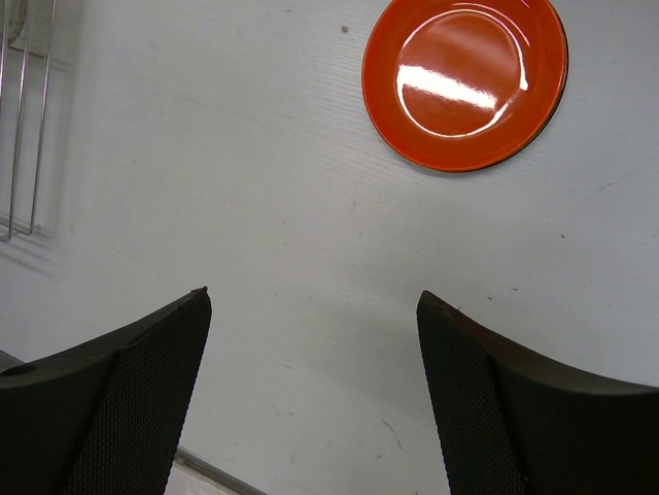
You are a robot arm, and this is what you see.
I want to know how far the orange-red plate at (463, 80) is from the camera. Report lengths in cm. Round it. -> about 32 centimeters
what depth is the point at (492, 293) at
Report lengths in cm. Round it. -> about 35 centimeters
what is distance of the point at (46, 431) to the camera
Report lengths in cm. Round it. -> about 6 centimeters
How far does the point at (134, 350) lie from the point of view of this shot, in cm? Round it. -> about 9 centimeters
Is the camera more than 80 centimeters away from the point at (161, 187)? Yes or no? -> no
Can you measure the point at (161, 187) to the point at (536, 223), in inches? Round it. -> about 14 inches
